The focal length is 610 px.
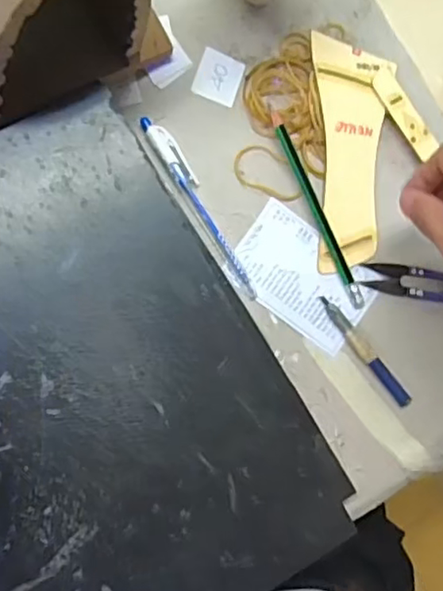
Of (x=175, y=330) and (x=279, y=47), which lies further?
(x=279, y=47)

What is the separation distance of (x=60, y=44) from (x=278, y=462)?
11.09 inches

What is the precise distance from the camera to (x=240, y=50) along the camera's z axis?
42.3 cm

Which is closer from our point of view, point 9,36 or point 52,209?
point 9,36

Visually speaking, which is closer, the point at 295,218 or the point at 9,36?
the point at 9,36

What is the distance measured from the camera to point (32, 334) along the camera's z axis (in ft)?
1.123

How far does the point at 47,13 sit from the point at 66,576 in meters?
0.323

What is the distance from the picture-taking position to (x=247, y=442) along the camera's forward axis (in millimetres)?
354

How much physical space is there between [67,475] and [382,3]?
0.388 meters

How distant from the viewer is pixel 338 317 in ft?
1.355

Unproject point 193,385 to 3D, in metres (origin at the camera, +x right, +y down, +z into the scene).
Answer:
(-0.016, 0.052, 0.353)

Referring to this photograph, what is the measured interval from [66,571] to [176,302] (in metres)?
0.158

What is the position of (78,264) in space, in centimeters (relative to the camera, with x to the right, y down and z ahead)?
(-8.1, -1.7, 34.7)

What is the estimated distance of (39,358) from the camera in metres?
0.342

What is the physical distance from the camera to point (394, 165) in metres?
0.429

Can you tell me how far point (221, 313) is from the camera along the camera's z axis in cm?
36.2

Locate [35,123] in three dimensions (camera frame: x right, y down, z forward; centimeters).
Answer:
(-10.9, -10.0, 35.2)

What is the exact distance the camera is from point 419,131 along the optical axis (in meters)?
0.427

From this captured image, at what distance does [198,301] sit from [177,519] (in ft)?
0.403

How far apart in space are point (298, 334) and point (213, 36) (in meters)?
0.213

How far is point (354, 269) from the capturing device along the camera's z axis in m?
0.422

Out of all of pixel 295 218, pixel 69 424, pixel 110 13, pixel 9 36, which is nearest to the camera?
pixel 9 36

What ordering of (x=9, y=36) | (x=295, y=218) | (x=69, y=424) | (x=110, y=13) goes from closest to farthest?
1. (x=9, y=36)
2. (x=69, y=424)
3. (x=110, y=13)
4. (x=295, y=218)
